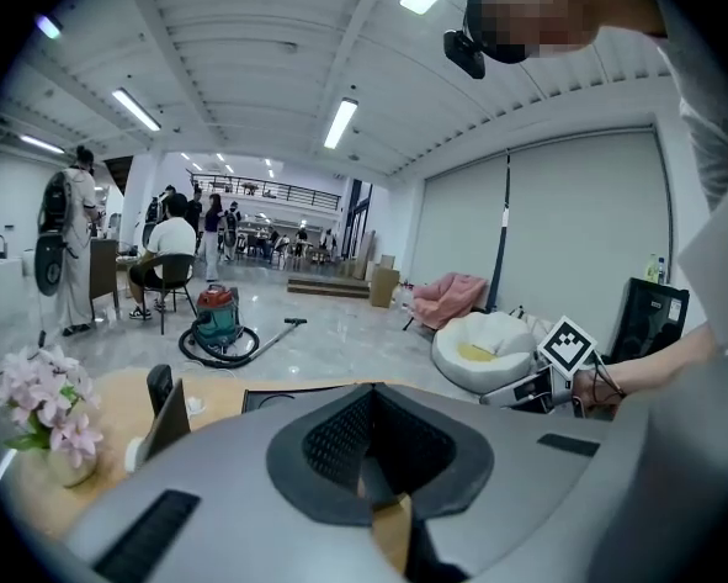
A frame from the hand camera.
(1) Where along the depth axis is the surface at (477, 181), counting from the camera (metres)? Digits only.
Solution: 2.19
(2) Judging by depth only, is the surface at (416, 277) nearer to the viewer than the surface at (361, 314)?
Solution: No
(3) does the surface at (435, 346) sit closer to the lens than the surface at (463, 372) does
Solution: No
